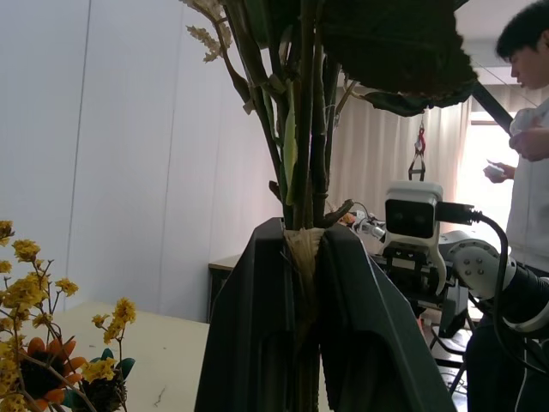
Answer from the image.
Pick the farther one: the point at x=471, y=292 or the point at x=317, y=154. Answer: The point at x=471, y=292, by depth.
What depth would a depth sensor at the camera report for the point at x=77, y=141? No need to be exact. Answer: Roughly 83 centimeters.
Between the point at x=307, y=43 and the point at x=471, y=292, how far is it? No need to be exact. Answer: 36 centimeters
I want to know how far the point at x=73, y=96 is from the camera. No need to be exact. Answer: Somewhere near 80 centimeters.
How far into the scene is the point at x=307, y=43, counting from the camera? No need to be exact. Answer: The point at x=307, y=43 sits about 8 centimeters away.
